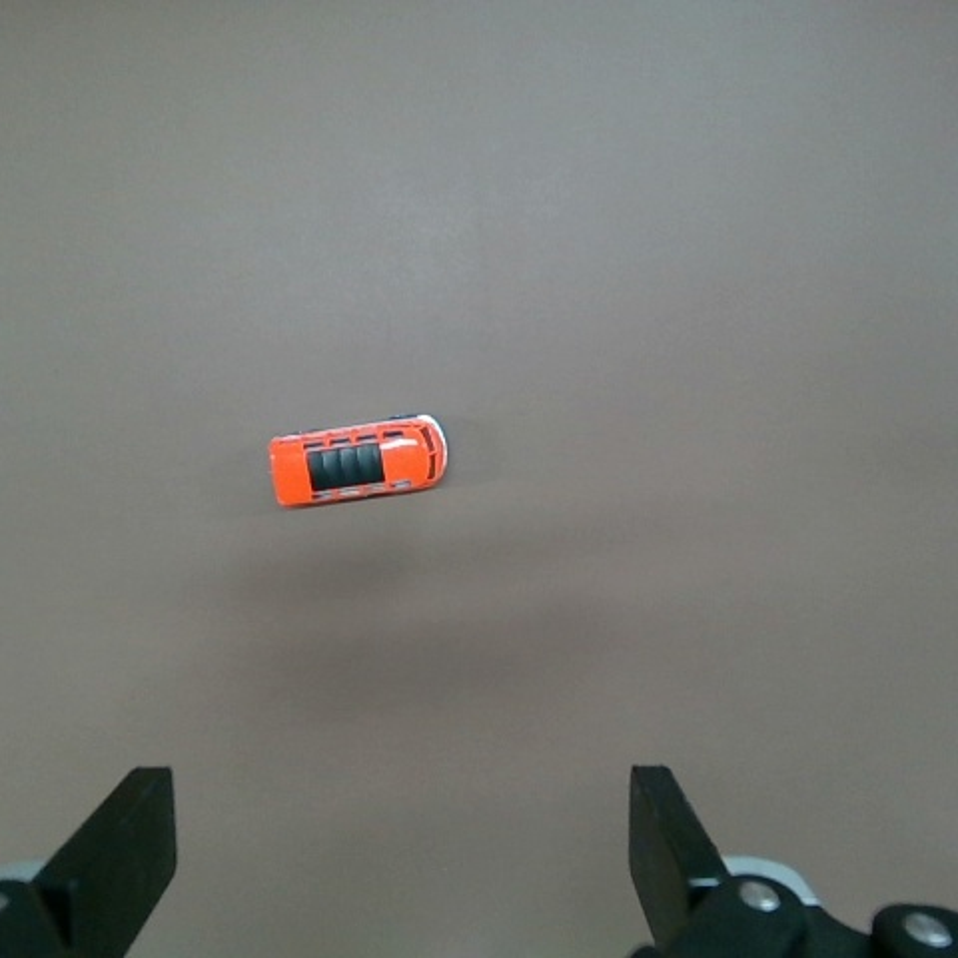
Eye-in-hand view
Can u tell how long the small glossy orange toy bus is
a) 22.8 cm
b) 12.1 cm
b
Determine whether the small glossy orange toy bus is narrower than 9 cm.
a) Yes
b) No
a
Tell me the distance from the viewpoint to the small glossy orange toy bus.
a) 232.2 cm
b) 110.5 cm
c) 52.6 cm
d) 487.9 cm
c
